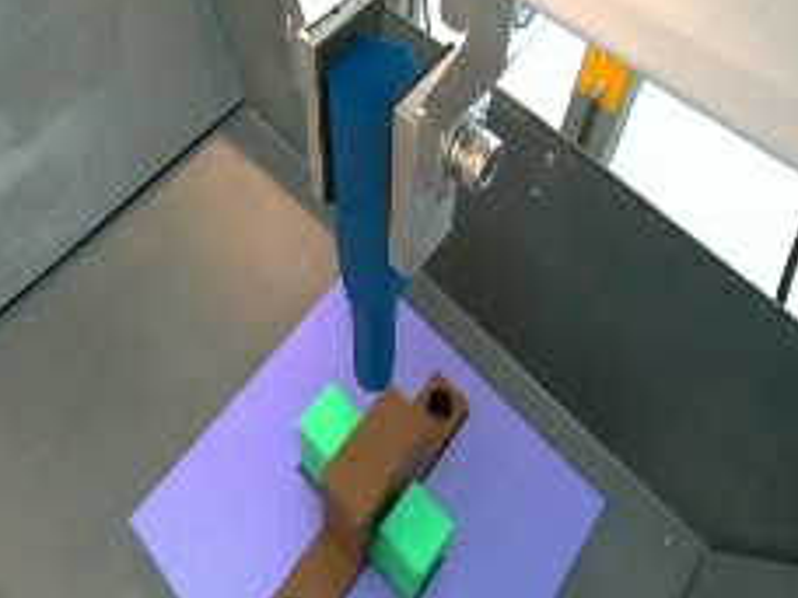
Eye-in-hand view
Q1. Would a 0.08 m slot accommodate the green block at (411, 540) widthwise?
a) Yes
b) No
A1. a) Yes

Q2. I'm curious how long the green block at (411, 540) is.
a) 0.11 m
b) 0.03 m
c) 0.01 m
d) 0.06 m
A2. d) 0.06 m

